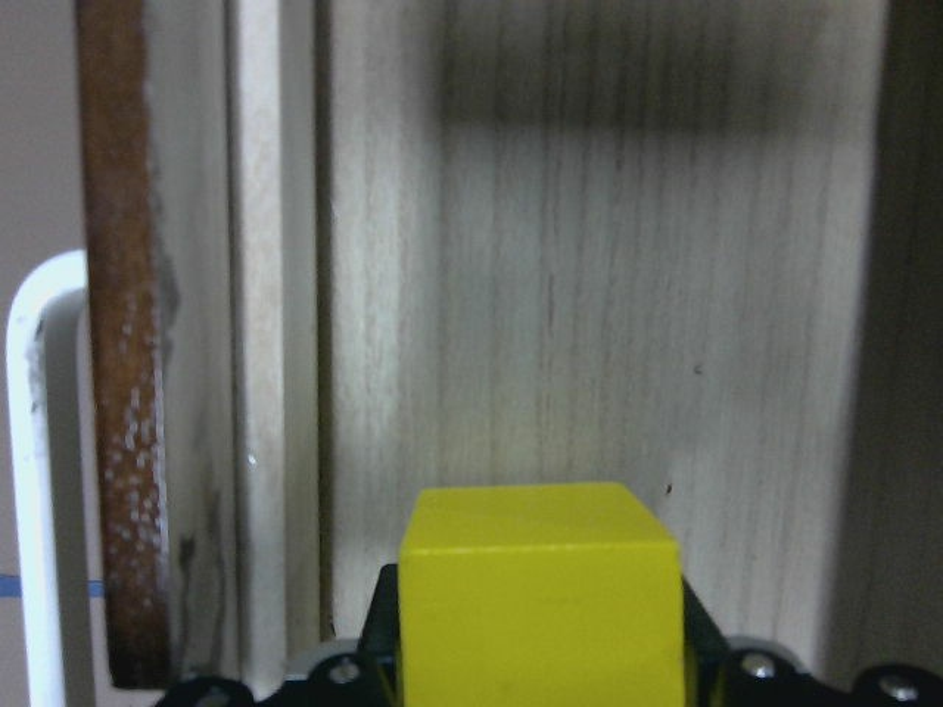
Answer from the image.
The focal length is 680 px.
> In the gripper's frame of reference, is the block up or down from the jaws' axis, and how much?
20 millimeters up
